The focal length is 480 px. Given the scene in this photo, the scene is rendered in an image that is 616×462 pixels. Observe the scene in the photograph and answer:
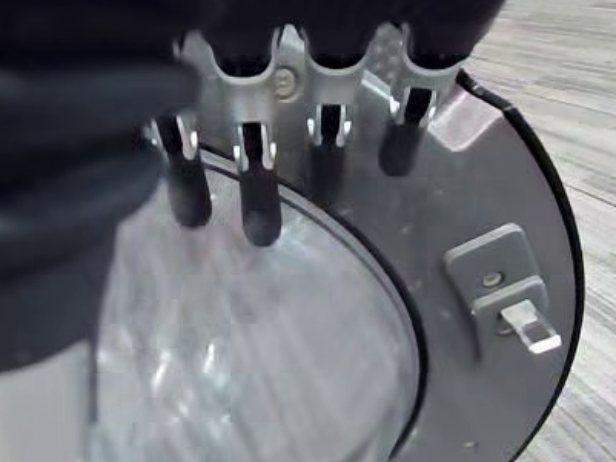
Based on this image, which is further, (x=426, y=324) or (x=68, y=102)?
(x=426, y=324)

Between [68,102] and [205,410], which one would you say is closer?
[68,102]

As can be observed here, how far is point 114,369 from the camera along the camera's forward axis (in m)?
0.250

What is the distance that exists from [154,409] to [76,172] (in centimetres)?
21.9

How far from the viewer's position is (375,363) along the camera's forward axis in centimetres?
25.3

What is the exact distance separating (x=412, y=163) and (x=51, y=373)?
16.4 cm

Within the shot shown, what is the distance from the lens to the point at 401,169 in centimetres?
20.8

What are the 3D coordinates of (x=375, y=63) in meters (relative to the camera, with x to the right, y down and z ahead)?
(0.028, -0.069, 0.207)

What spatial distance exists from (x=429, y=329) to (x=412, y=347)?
1.4 cm

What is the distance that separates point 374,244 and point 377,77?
7.6 centimetres

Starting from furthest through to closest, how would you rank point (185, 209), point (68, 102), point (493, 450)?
point (493, 450) → point (185, 209) → point (68, 102)

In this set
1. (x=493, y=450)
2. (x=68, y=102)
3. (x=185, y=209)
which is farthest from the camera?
(x=493, y=450)

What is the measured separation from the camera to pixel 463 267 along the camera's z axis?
23.7 centimetres

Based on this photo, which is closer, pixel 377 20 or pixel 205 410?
pixel 377 20

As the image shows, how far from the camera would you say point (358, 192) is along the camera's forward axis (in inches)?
8.88

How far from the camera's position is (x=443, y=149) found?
21.9cm

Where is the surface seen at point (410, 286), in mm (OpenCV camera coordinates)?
(52, 28, 241)

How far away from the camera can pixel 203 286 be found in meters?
0.243

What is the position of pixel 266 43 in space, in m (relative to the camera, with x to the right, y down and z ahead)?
(-0.011, -0.048, 0.130)

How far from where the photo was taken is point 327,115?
0.645ft

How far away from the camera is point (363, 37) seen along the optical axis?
0.085 m

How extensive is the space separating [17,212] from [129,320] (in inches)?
7.65

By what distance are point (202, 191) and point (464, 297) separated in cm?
14.1
